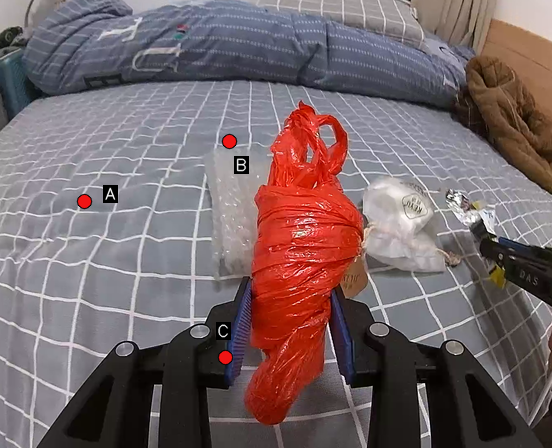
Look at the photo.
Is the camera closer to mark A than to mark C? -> No
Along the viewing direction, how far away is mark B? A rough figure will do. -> 352 mm
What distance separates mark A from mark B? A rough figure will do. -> 217 mm
